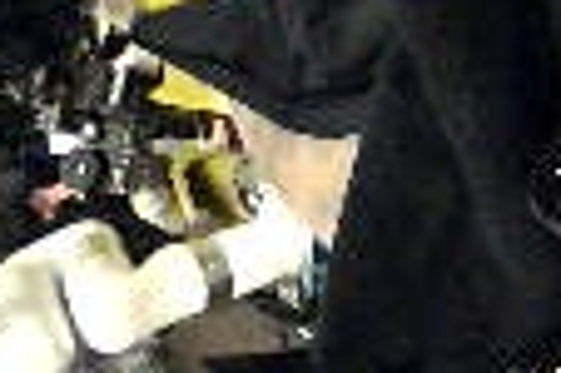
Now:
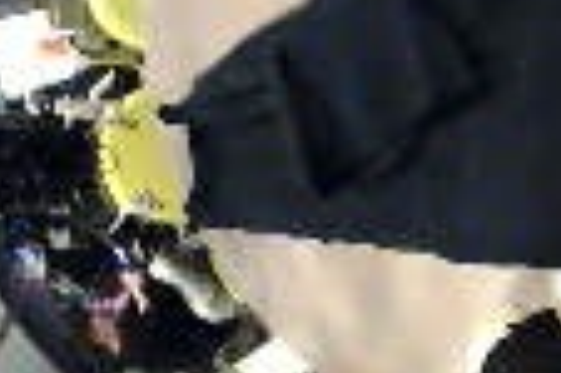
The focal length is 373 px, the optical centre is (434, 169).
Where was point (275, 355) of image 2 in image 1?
[263, 233]
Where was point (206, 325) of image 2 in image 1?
[154, 229]
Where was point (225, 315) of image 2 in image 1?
[174, 229]
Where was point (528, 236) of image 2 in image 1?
moved
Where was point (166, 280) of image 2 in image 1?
[119, 177]
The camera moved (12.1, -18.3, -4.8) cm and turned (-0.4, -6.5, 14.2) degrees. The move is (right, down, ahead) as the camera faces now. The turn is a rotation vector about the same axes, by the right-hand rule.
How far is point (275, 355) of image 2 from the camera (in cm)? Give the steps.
Match in image 1: (263, 233)
Lens distortion: too large to triangulate
Depth: about 58.7 cm
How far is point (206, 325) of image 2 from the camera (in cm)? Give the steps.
Match in image 1: (154, 229)
Lens distortion: too large to triangulate
Depth: about 147.3 cm
